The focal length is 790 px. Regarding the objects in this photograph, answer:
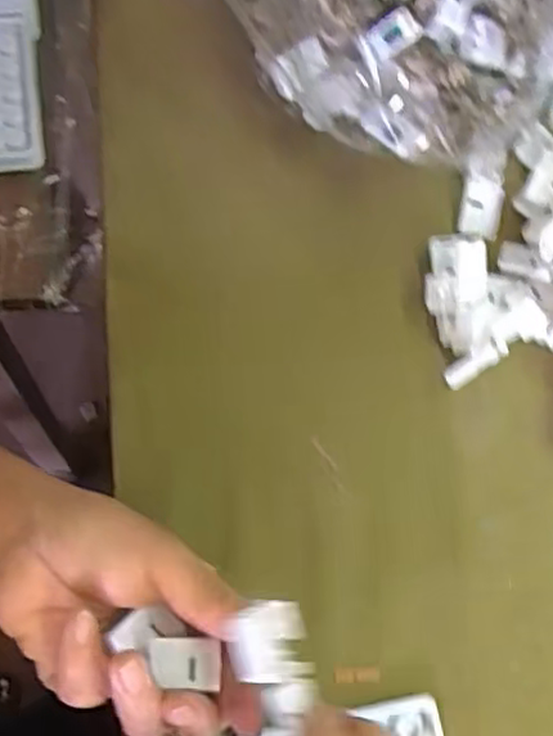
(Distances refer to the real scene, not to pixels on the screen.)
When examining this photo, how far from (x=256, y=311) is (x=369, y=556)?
14.3 cm

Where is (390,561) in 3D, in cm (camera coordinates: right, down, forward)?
(5.6, 9.8, 38.0)

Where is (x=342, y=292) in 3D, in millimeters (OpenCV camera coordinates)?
(35, -36, 428)

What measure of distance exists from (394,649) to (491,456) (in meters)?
0.11

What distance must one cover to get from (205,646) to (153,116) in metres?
0.31

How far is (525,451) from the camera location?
39.5 centimetres

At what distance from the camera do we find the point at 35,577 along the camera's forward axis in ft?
0.95

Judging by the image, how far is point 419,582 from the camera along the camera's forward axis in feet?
1.23

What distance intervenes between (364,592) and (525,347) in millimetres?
150

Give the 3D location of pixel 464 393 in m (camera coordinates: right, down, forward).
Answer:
(0.096, 0.016, 0.405)

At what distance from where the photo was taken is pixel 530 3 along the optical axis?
1.303 feet

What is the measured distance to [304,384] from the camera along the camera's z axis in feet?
1.36

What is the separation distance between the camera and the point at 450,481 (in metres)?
0.39

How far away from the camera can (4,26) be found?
0.48m

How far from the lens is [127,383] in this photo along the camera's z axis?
0.41m

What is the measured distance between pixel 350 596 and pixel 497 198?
0.23 m

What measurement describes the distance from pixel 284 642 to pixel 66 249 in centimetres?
29.0

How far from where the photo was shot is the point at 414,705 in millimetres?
344
